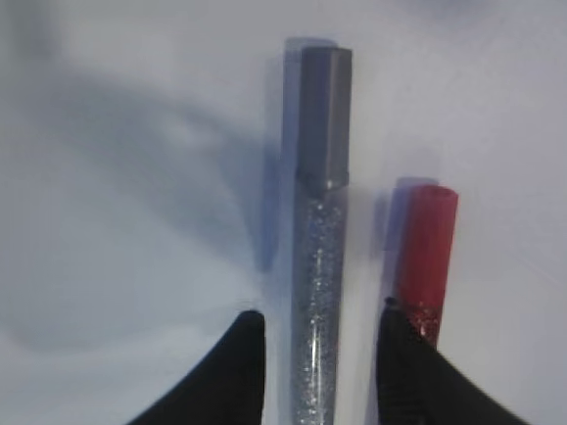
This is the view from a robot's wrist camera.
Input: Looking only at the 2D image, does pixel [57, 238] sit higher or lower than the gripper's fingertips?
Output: higher
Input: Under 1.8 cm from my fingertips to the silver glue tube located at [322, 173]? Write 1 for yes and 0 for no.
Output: 0
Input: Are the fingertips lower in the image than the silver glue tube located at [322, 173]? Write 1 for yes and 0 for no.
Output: 1
